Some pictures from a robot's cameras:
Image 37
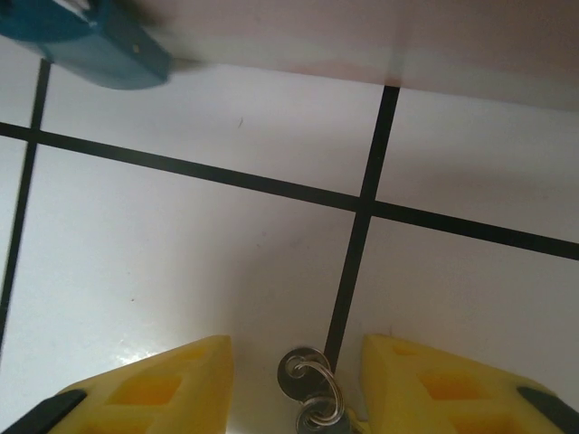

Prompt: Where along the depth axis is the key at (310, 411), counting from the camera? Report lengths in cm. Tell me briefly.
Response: Close to 9.4 centimetres.

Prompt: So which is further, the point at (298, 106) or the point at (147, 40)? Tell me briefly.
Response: The point at (298, 106) is the more distant one.

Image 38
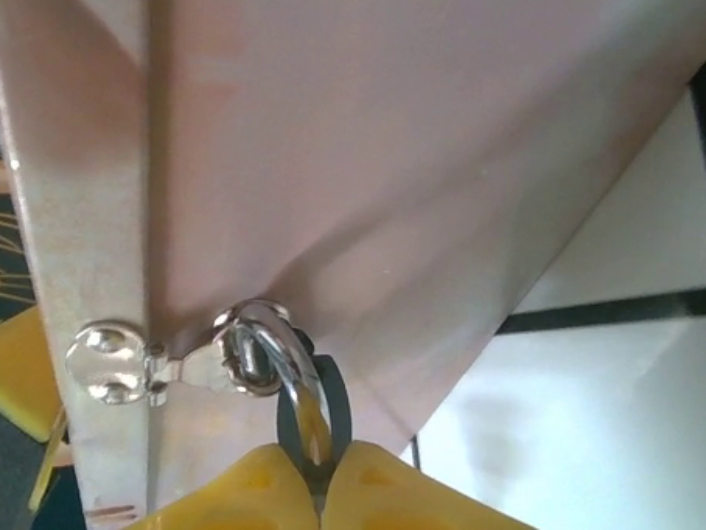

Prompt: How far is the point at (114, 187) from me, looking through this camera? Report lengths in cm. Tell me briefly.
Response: It's roughly 6.6 centimetres from the lens.

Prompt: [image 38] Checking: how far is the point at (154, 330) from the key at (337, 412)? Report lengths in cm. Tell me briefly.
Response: About 3.1 centimetres, straight-line.

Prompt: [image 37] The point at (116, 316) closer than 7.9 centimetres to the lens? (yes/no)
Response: no

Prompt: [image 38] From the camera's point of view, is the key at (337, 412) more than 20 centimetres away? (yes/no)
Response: no

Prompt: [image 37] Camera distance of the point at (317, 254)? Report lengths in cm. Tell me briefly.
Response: Somewhere near 9.3 centimetres.

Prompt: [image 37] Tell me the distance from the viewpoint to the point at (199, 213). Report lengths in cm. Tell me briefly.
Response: Its depth is about 9.8 centimetres.

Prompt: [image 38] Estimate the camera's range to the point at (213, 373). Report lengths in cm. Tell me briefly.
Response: Its depth is about 9.9 centimetres.

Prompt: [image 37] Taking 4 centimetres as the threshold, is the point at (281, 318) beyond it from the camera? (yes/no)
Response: yes

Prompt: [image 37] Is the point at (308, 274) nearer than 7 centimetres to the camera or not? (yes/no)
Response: no

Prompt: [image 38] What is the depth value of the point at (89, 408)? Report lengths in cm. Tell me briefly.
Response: I'd say 10.2 centimetres.

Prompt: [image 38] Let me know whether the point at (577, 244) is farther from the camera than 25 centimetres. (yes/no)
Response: no

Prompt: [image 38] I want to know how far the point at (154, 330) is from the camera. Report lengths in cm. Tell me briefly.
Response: Somewhere near 8.9 centimetres.

